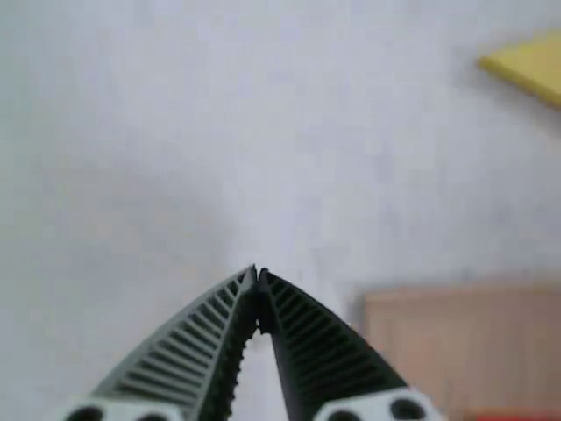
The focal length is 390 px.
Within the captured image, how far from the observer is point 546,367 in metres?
0.147

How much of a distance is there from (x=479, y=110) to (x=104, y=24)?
123 mm

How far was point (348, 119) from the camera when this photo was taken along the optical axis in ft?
0.425

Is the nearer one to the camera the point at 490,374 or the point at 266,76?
the point at 266,76

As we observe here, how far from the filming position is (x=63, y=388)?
15.7cm

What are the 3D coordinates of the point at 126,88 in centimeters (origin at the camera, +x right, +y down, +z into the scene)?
(-5.0, -4.0, 13.0)

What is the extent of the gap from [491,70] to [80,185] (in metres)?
0.140

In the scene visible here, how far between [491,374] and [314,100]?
12.0cm

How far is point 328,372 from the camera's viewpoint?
8.6cm

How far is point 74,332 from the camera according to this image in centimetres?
15.1

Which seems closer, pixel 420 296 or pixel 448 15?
pixel 448 15

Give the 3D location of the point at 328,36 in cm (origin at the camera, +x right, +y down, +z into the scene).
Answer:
(1.5, -5.5, 12.4)

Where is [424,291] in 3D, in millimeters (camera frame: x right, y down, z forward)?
(51, 28, 142)

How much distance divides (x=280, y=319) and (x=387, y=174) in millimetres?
62

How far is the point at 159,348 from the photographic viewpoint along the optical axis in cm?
9.0

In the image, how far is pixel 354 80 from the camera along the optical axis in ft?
0.416

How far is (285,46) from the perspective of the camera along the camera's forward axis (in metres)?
0.125

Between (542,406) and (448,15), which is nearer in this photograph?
(448,15)

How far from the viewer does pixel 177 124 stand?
0.132 m

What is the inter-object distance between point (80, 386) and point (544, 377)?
0.178 metres

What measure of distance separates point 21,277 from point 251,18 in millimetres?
123
